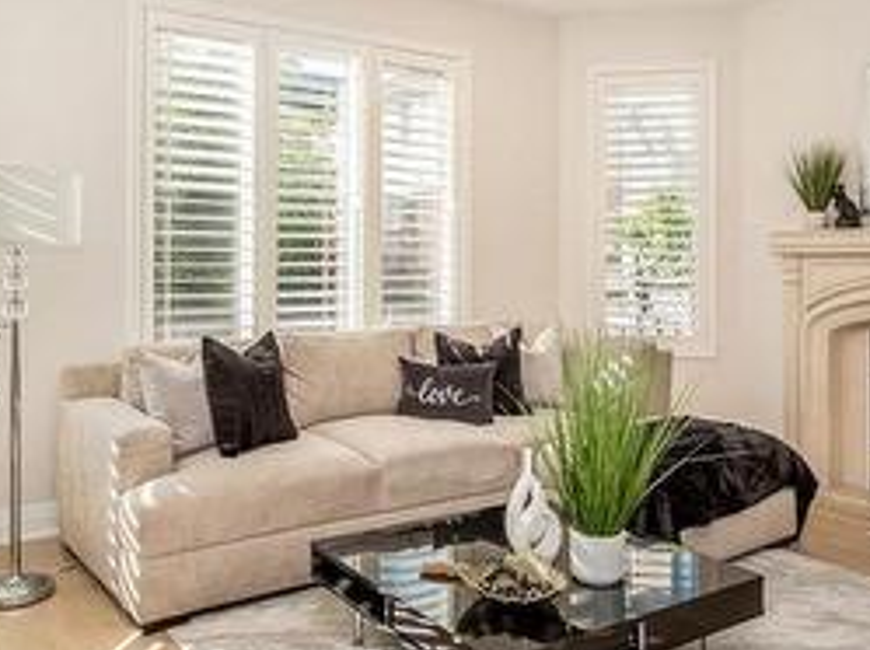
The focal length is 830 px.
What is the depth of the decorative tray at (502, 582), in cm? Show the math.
Opposite edges: (419, 571), (565, 583)
True span: about 39.6 cm
Span in pixels = sqrt((565 - 419)^2 + (583 - 571)^2) = 146 px
Distance from the camera = focal length * true span / span in pixels = 830 * 39.6 / 146 = 225.1 cm
